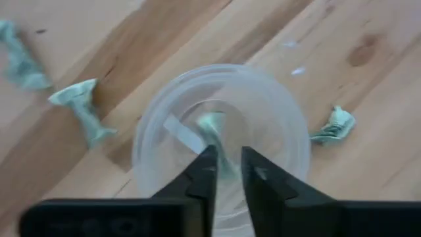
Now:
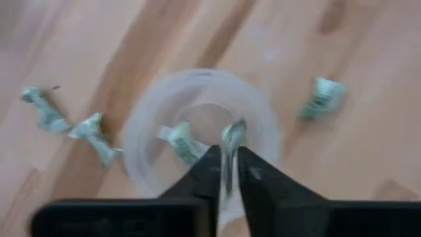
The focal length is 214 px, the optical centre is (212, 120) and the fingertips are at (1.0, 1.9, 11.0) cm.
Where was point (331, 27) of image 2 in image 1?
[358, 62]
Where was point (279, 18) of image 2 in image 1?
[316, 37]
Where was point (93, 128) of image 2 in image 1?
[83, 96]
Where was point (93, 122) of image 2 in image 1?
[85, 90]
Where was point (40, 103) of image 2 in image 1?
[14, 45]
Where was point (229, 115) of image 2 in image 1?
[242, 120]
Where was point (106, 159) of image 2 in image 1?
[93, 138]
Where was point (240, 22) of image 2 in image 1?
[279, 28]
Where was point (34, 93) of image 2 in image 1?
[8, 30]
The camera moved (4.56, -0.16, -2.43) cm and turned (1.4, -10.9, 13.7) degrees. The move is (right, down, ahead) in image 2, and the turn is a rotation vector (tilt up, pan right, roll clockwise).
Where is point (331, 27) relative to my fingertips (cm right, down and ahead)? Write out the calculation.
In image 1: (358, 62)
Lens distortion: small
Without the rotation = (358, 62) rotated by (-1.4, 10.9, -13.7) degrees = (404, 16)
Disparity in x = 404 - 331 = 73 px
Pixels from centre = 404 - 212 = 192 px
Depth = (focal length · move right - pixels from centre · move ahead) / disparity = (214 · 4.56 - 192 · (-2.43)) / 73 = (975.84 - (-466.56)) / 73 = 1442.4 / 73 = 19.8 cm
Right of the camera ≈ 11.2 cm
Down from the camera ≈ -8.7 cm
From the fingertips = (right, down, depth) - fingertips = (11.2, -8.7, 19.8) - (1.0, 1.9, 11.0) = (10.2, -10.6, 8.8) cm
Would closing now pinch that exact spot? no
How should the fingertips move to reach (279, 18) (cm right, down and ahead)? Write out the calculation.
In image 1: (316, 37)
Lens distortion: small
Without the rotation = (316, 37) rotated by (-1.4, 10.9, -13.7) degrees = (344, 5)
Disparity in x = 344 - 279 = 65 px
Pixels from centre = 344 - 212 = 132 px
Depth = (focal length · move right - pixels from centre · move ahead) / disparity = (214 · 4.56 - 132 · (-2.43)) / 65 = (975.84 - (-320.76)) / 65 = 1296.6 / 65 = 19.9 cm
Right of the camera = (x - centre x) · depth / focal length = (279 - 212) · 19.9 / 214 = 6.2 cm
Down from the camera = (y - centre y) · depth / focal length = (18 - 120) · 19.9 / 214 = -9.5 cm
From the fingertips = (right, down, depth) - fingertips = (6.2, -9.5, 19.9) - (1.0, 1.9, 11.0) = (5.2, -11.4, 8.9) cm
Would closing now pinch that exact spot? no
